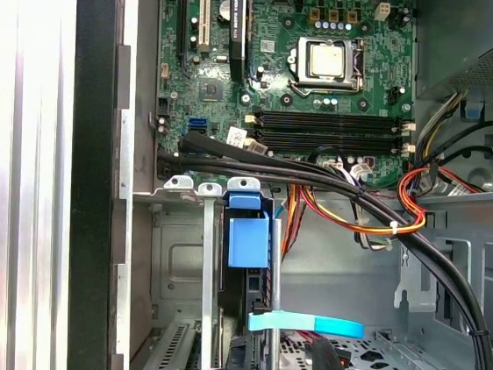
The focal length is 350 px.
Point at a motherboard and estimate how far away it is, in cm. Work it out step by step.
Position in the image: (292, 79)
Edge pixels: (158, 92), (411, 92)
Size in pixels = 411 − 158 = 253 px
Actual size ≈ 24.4 cm
Depth = focal length × actual size / size in pixels = 350 × 24.4 / 253 = 33.8 cm
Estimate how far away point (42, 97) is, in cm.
32.5
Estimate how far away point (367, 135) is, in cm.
33.3
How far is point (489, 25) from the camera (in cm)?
24.8
